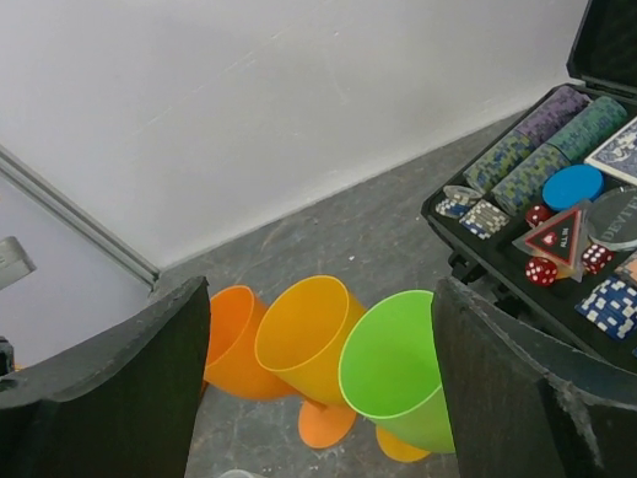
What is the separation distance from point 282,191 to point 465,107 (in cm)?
31.9

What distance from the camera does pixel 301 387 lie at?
0.38 metres

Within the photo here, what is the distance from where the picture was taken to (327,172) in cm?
82.3

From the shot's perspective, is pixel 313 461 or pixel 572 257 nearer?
pixel 572 257

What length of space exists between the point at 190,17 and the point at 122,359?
67.8cm

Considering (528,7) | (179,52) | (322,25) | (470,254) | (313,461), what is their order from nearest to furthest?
1. (470,254)
2. (313,461)
3. (528,7)
4. (322,25)
5. (179,52)

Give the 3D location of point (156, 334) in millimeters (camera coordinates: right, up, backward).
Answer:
(-31, -18, -102)

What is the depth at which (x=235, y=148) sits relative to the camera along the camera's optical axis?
821mm

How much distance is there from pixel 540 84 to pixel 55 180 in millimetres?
800

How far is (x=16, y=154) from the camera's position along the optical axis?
90.7 cm

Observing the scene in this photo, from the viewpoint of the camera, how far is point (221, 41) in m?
0.70

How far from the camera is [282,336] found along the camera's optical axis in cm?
41.7

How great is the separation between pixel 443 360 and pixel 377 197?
60.3cm

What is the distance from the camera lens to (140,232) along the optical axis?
3.296 feet

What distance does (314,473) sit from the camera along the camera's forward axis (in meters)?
0.50

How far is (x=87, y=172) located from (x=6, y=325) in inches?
10.88

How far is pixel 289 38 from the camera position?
26.62 inches

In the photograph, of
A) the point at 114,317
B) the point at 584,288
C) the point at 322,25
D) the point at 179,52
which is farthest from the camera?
the point at 114,317

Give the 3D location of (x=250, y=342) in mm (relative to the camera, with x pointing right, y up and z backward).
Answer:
(-53, -82, -426)

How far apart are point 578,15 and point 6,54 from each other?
77.0cm

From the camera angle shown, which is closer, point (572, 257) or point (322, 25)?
point (572, 257)

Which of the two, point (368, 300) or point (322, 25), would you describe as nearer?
point (368, 300)

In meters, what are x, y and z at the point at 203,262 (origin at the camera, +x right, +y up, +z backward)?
(-0.202, -0.041, -0.940)
